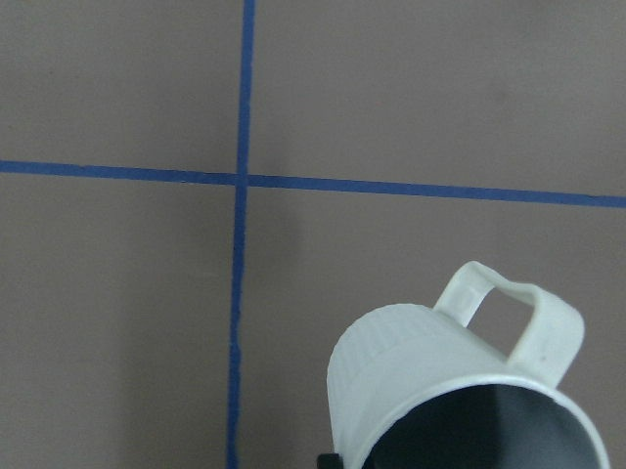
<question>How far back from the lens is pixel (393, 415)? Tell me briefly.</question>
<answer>The camera sees pixel (393, 415) at a depth of 140 millimeters.</answer>
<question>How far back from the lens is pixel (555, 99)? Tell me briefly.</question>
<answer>The camera sees pixel (555, 99) at a depth of 373 millimeters.</answer>
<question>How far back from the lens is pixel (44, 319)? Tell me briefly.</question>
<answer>The camera sees pixel (44, 319) at a depth of 355 millimeters.</answer>
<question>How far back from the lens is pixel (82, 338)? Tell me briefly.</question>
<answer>The camera sees pixel (82, 338) at a depth of 354 millimeters.</answer>
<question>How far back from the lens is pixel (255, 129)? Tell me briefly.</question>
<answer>The camera sees pixel (255, 129) at a depth of 366 millimeters.</answer>
